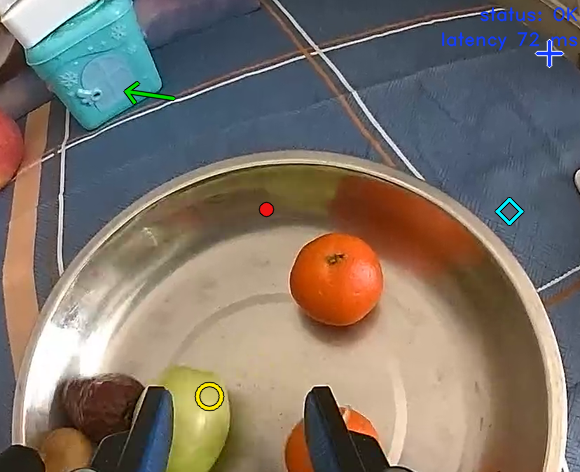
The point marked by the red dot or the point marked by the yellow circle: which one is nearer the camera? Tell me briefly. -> The point marked by the yellow circle.
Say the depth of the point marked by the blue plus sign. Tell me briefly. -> 27cm or so.
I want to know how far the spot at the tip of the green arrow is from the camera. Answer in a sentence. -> I'd estimate 28cm.
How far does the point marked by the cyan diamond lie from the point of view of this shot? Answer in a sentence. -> It's roughly 20cm from the lens.
